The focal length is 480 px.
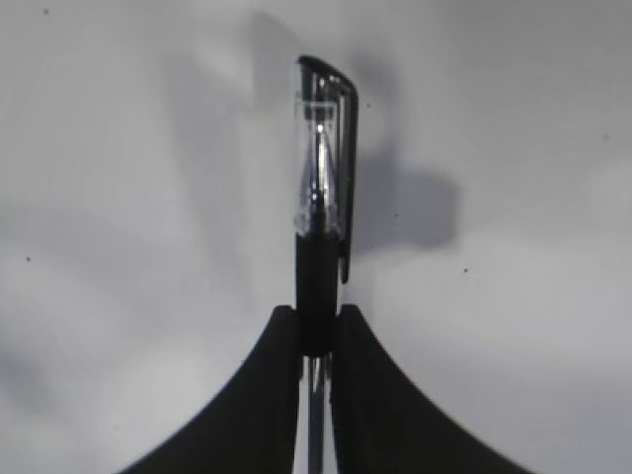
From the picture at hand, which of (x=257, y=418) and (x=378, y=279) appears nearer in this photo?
(x=257, y=418)

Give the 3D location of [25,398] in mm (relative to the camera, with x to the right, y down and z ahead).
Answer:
(-99, 62, 166)

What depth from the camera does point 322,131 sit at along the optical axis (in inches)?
3.87

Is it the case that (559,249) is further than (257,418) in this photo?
Yes

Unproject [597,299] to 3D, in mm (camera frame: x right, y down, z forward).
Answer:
(82, 24, 143)

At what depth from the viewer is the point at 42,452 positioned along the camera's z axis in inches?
6.74

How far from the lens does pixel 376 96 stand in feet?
0.434

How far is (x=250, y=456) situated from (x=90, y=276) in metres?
0.111

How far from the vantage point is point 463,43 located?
0.127 meters

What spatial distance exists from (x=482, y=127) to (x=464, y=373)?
7.5cm

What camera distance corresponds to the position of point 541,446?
0.156 metres

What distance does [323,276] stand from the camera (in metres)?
0.109

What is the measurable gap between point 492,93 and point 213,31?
7.6 cm

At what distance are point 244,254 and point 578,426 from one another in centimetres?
11.7

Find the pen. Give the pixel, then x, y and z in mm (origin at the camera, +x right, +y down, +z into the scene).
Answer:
(318,238), at (0, 5, 106)

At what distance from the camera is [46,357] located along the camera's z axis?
16.1cm

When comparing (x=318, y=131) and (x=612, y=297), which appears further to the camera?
(x=612, y=297)

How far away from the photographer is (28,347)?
0.161 m
